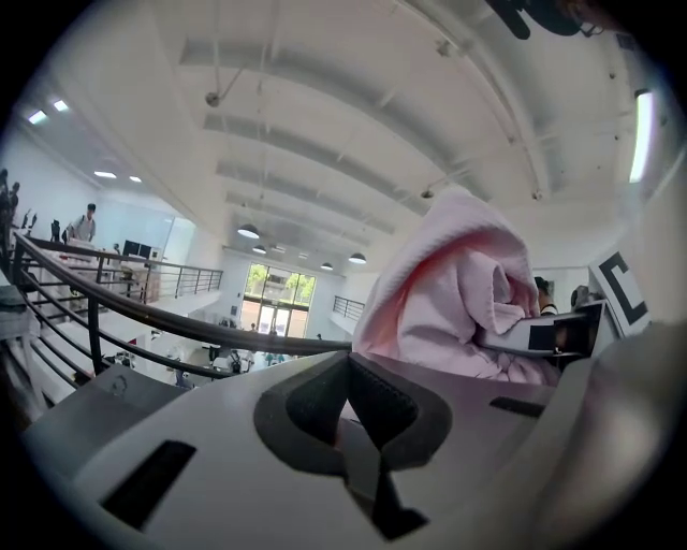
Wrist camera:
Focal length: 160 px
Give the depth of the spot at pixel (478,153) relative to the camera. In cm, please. Roughly 174 cm.
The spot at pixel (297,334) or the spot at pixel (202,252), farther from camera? The spot at pixel (297,334).
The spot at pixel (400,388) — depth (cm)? Roughly 6 cm.
